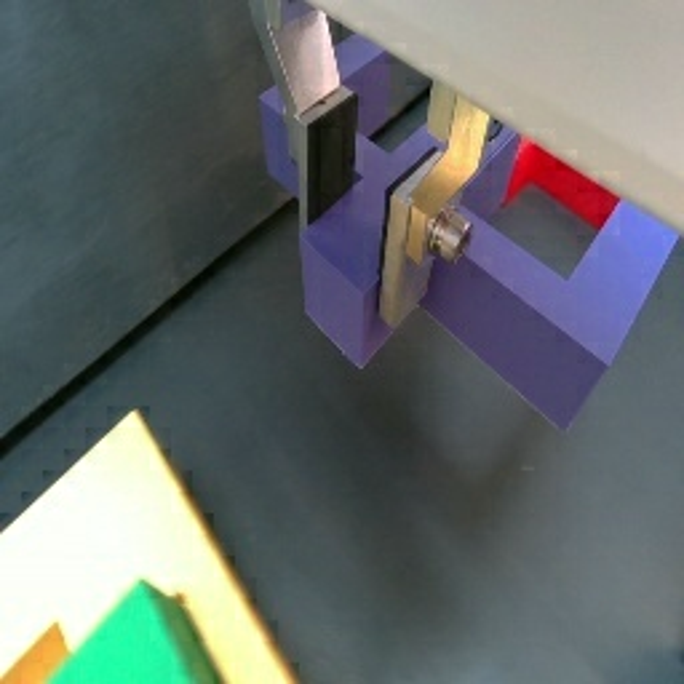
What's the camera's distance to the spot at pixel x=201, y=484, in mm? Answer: The depth is 212 millimetres.
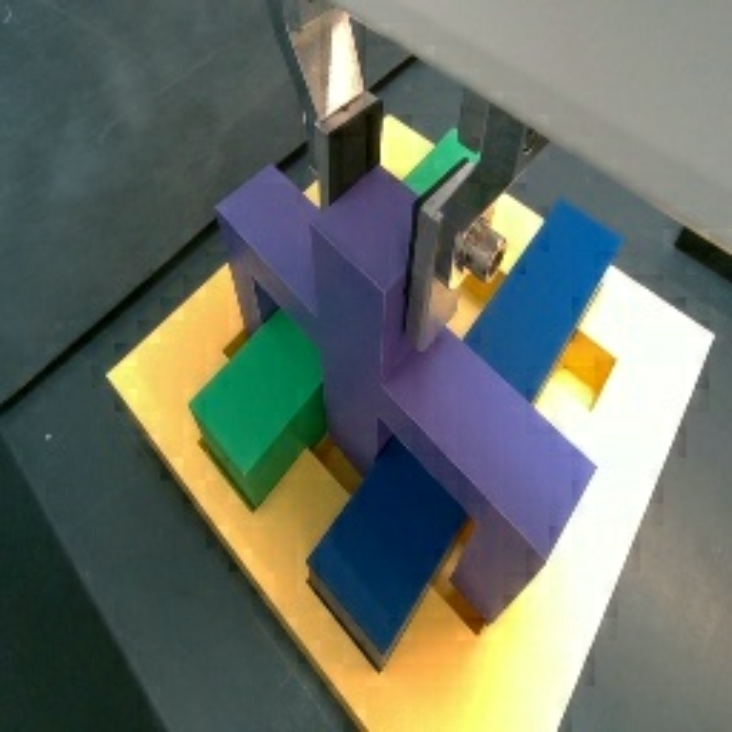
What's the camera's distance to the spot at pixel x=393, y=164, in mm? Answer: The depth is 301 millimetres.
